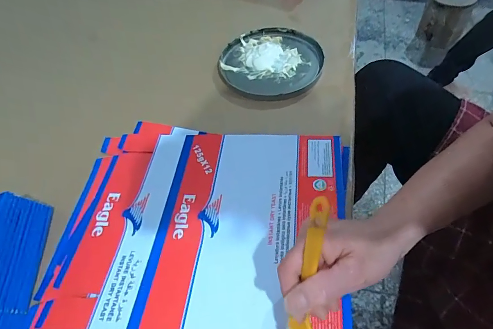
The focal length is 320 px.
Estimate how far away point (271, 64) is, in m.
0.526
